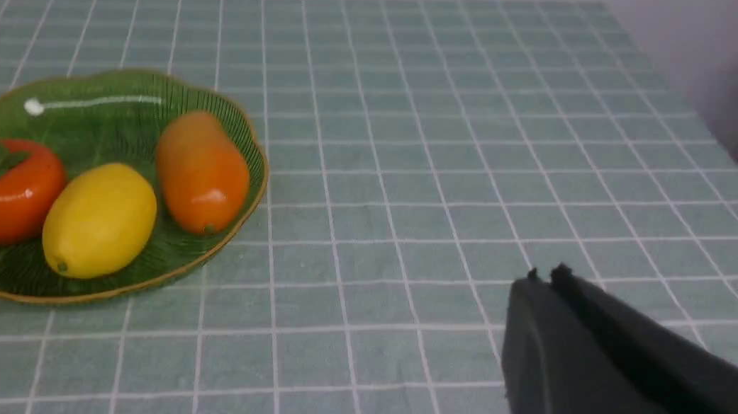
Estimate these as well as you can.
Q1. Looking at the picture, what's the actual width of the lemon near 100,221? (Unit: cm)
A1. Approx. 8.5 cm

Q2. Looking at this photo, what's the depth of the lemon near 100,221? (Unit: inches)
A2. Approx. 16.5 in

